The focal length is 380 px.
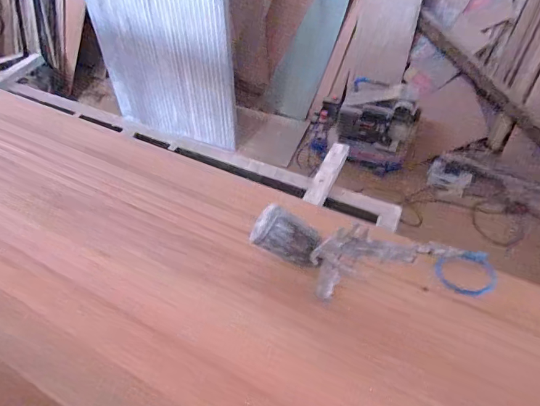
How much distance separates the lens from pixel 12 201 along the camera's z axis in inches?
37.56

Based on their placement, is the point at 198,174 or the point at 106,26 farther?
the point at 106,26

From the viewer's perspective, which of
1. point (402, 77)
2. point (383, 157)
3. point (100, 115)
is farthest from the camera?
point (402, 77)

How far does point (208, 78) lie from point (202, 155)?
878 mm

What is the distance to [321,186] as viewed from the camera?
85.3 cm

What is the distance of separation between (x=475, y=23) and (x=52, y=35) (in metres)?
2.370

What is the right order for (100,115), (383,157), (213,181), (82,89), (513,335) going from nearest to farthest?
(513,335), (213,181), (100,115), (383,157), (82,89)

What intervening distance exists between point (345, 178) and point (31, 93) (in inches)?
50.98

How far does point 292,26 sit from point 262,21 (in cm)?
19.4

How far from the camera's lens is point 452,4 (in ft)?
5.415

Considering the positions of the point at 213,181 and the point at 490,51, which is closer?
the point at 213,181

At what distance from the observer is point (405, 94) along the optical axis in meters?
1.504

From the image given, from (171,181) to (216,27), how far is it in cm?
102.3

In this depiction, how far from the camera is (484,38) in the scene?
1.673 meters

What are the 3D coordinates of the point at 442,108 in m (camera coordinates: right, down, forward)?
(0.847, -0.464, 1.852)

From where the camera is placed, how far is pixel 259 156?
1972 millimetres

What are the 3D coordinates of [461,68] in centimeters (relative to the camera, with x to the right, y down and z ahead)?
(89.1, -62.7, 175.4)

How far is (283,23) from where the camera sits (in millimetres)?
2031

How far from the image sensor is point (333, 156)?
0.896 meters

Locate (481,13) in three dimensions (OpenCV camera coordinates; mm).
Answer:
(916, -826, 1628)

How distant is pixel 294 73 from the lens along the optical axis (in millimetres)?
2049

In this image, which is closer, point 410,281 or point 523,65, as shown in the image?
point 410,281

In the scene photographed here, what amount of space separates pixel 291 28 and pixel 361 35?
406 mm
